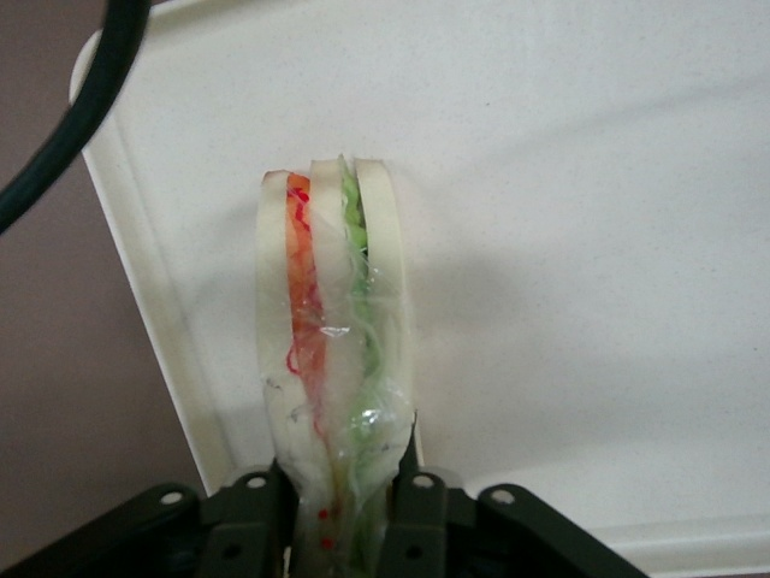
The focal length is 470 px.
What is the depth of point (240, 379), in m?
0.214
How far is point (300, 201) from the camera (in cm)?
14.4
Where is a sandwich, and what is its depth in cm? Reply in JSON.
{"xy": [332, 351], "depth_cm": 12.9}
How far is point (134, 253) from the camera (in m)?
0.200
